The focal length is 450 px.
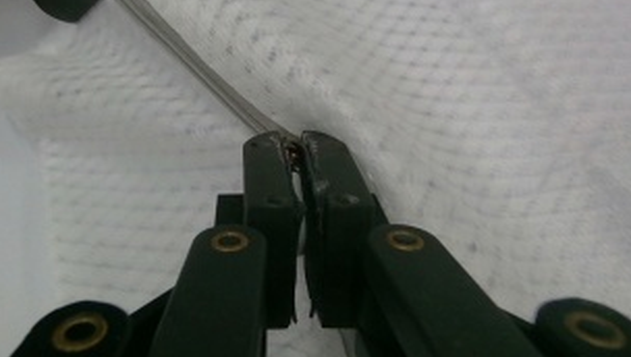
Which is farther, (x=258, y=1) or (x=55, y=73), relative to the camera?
(x=55, y=73)

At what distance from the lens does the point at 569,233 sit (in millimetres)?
126

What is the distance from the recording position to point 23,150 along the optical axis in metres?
0.162

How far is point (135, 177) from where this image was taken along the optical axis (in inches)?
5.56

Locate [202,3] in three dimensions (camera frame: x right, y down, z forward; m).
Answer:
(-0.029, -0.046, 0.113)

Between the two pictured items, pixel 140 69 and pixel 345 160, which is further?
pixel 140 69

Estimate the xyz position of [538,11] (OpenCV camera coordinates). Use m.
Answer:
(0.071, -0.054, 0.151)

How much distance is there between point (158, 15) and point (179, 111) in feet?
0.095

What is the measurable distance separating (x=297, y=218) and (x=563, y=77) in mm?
106

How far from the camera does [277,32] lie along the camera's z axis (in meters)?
0.113

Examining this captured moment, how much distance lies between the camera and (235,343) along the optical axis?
0.171 feet

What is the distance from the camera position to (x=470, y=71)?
146 millimetres

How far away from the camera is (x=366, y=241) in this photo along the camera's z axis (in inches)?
2.91

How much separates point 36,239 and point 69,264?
1.14 inches

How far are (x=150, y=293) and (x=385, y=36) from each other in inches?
4.29

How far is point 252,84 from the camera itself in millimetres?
117

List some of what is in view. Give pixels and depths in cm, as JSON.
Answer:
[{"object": "zipper", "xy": [173, 44], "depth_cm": 12.8}]

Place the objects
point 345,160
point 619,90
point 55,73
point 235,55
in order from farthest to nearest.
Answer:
1. point 55,73
2. point 619,90
3. point 235,55
4. point 345,160
